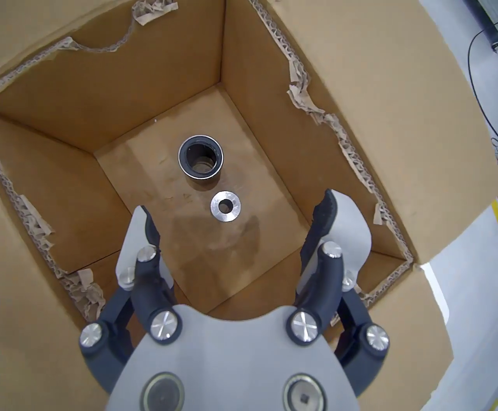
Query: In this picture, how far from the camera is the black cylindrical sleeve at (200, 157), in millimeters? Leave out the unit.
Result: 240
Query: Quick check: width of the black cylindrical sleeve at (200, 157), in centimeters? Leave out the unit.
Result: 5.0
